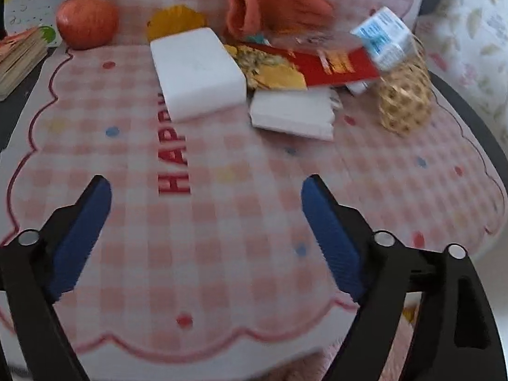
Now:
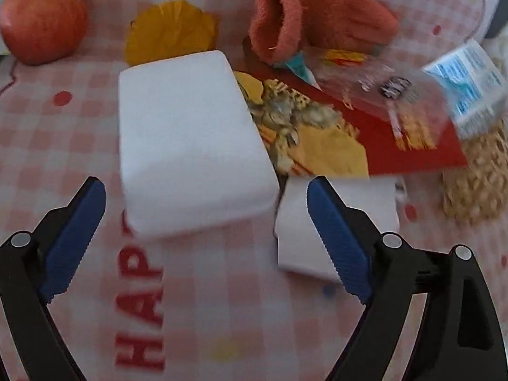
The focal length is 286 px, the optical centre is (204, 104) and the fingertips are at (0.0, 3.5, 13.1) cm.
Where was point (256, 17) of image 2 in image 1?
[229, 11]
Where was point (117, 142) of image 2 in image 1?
[152, 78]
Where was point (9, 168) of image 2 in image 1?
[78, 101]
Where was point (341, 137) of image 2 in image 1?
[287, 70]
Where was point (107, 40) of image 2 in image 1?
[131, 35]
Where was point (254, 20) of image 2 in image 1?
[228, 13]
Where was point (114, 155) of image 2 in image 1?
[150, 87]
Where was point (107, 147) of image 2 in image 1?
[144, 84]
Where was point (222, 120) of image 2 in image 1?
[213, 56]
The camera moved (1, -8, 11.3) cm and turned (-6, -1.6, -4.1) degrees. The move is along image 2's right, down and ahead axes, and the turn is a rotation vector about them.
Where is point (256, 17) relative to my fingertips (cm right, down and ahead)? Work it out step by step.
In image 1: (229, 11)
Lens distortion: too large to triangulate
Depth by eye ≈ 21.1 cm
Right of the camera ≈ 4.0 cm
Down from the camera ≈ -6.7 cm
Offset = (right, down, depth) − fingertips = (4.0, -6.7, 21.1) − (0.0, 3.5, 13.1) = (4.0, -10.2, 8.0) cm
Between the fingers? no
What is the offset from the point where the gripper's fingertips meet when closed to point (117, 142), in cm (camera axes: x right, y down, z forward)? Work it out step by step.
In image 1: (152, 78)
Lens distortion: small
Corrected for the turn = (152, 78) rotated by (6, 1.6, 4.1) degrees = (163, 44)
Disparity in y = 44 − 142 = -98 px
Pixels from centre = 44 − 104 = -60 px
Depth = (focal length × move down − pixels from centre × move ahead) / disparity = (286 × (-8) − (-60) × 11.3) / (-98) = (-2288 − (-678)) / (-98) = -1610 / (-98) = 16.4 cm
Right of the camera ≈ -5.2 cm
Down from the camera ≈ 2.3 cm
Offset = (right, down, depth) − fingertips = (-5.2, 2.3, 16.4) − (0.0, 3.5, 13.1) = (-5.2, -1.2, 3.3) cm
Between the fingers? no
